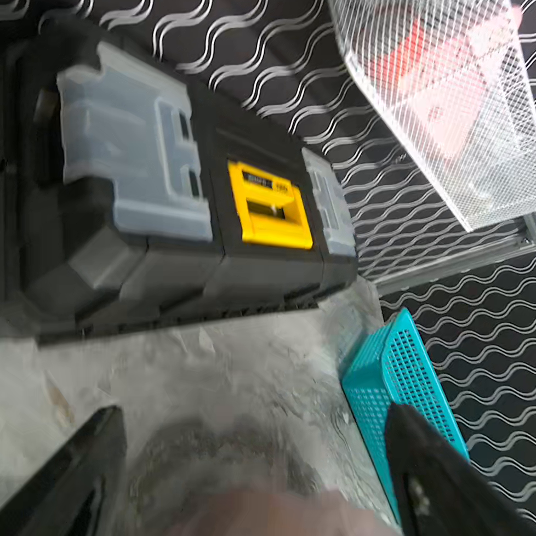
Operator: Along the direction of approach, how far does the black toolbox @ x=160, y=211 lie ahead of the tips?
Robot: In the pointing direction, the distance still to close between the jaws and the black toolbox @ x=160, y=211 is 15.9 cm.
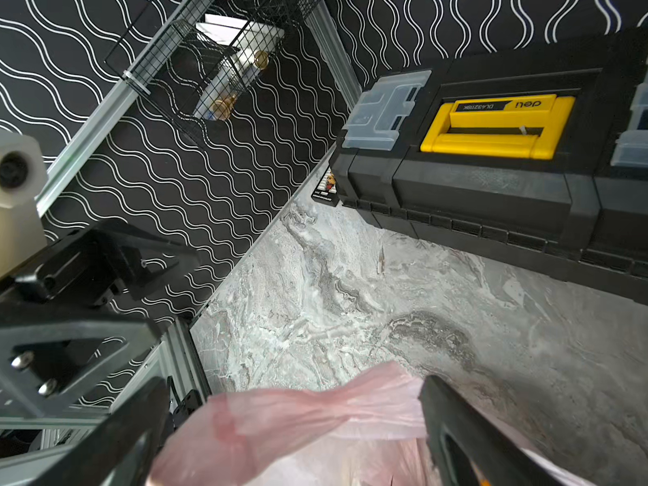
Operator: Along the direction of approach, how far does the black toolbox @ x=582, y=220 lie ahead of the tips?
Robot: In the pointing direction, the distance still to close between the jaws and the black toolbox @ x=582, y=220 is 15.5 cm.
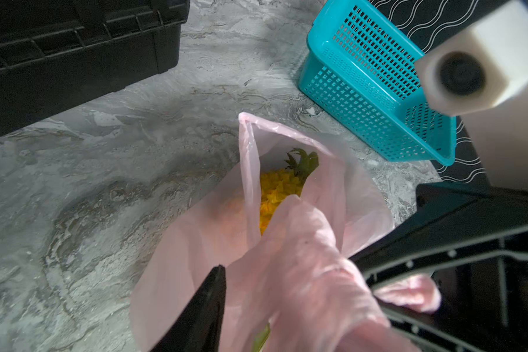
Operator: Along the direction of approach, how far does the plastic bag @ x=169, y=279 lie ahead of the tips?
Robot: In the pointing direction, the distance still to close between the jaws and the plastic bag @ x=169, y=279 is 9.7 cm.
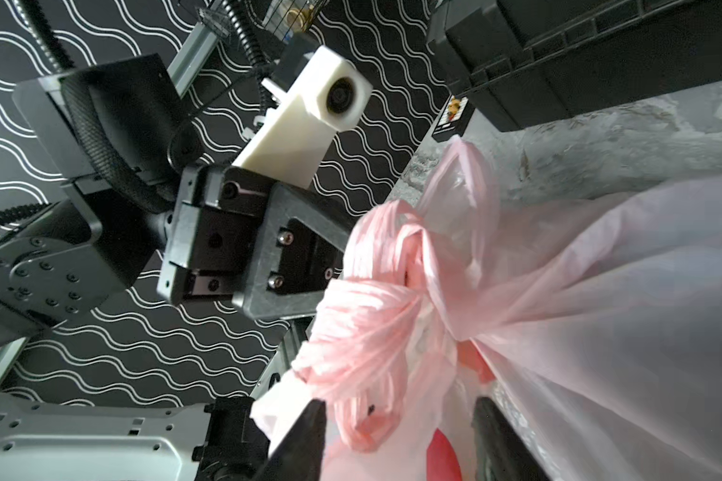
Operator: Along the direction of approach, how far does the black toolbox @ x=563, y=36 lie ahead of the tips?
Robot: In the pointing direction, the distance still to close between the jaws and the black toolbox @ x=563, y=36 is 26.9 cm.
